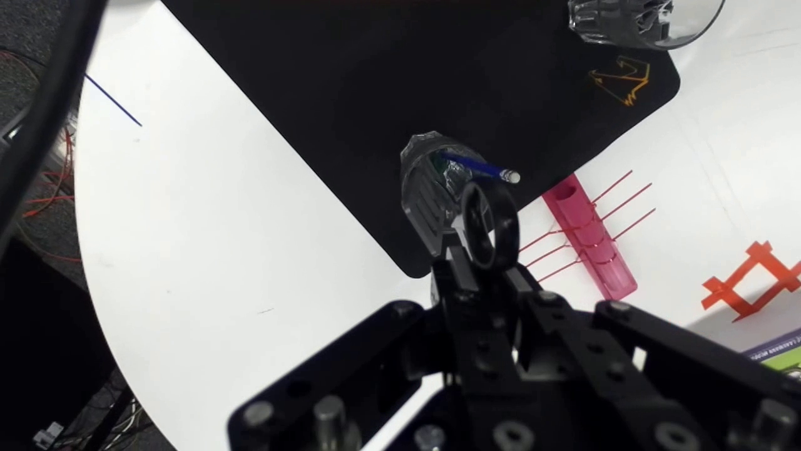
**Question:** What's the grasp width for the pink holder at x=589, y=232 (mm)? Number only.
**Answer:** 44

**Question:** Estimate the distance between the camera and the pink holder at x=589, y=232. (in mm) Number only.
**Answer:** 528

